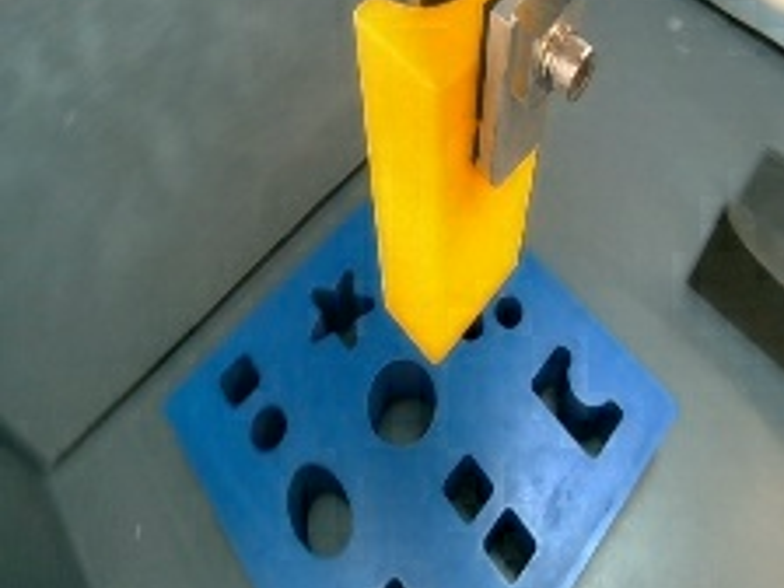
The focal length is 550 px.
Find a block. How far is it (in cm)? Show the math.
Location: (449, 239)
Edges: (435, 362), (447, 5)
Span in the image = √((447 - 435)² + (362 - 5)²) = 357 px
True span ≈ 10.4 cm
Depth = focal length · true span / span in the image = 550 · 10.4 / 357 = 16.0 cm
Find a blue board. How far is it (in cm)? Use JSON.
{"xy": [544, 425], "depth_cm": 33.1}
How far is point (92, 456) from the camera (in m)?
0.39
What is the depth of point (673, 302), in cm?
41.8
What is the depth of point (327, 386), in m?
0.35
